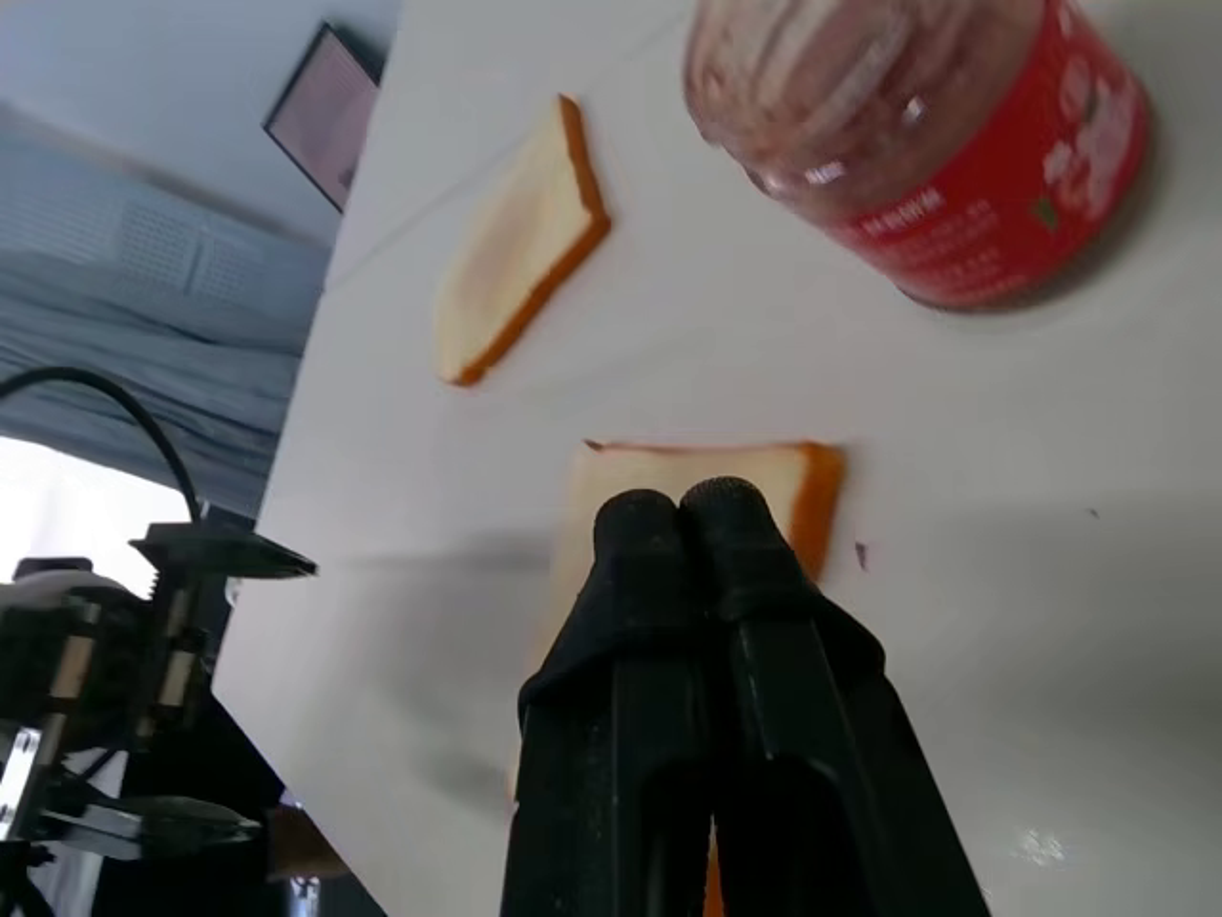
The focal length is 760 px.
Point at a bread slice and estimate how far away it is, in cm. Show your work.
Location: (545, 218)
Edges: (444, 379), (587, 153)
Size in pixels = √((587 − 444)² + (379 − 153)²) = 267 px
Actual size ≈ 12.8 cm
Depth = focal length × actual size ÷ size in pixels = 760 × 12.8 ÷ 267 = 36.4 cm
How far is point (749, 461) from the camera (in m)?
0.198
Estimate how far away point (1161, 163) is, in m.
0.150
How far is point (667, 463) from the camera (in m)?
0.223
